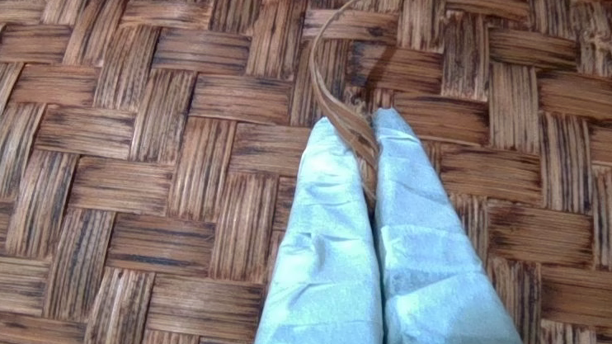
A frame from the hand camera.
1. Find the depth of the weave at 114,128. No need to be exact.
0.15 m.
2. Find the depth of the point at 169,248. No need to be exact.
0.14 m.
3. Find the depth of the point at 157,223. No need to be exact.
0.14 m.
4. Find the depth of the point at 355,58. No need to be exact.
0.15 m.
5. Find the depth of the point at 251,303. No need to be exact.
0.13 m.
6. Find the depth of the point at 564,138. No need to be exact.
0.14 m.
